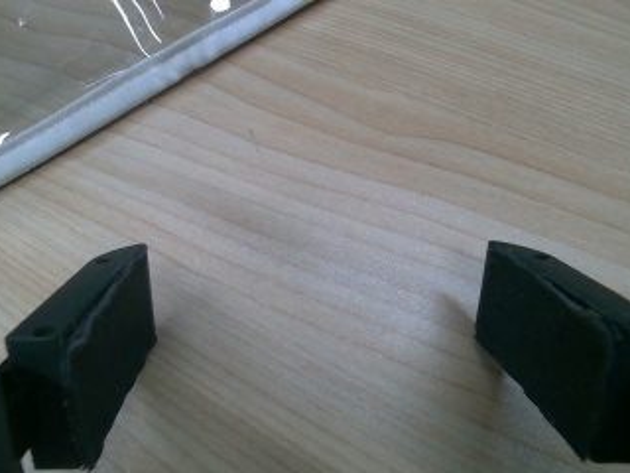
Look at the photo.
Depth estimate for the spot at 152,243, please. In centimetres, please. 11.2
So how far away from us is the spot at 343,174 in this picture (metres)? 0.127
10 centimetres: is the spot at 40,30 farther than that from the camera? Yes.
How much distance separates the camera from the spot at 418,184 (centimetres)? 12.7
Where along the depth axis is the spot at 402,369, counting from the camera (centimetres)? 10.1
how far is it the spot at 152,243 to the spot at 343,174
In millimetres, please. 58
